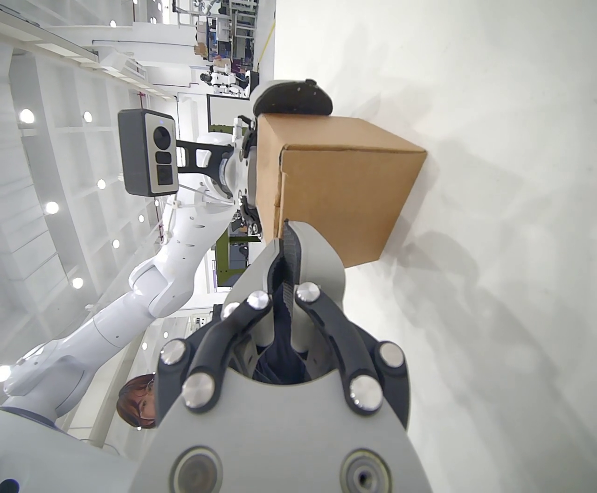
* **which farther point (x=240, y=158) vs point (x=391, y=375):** point (x=240, y=158)
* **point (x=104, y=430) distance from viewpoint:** 346 cm
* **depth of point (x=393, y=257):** 14 cm
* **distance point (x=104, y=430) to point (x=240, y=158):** 568 cm
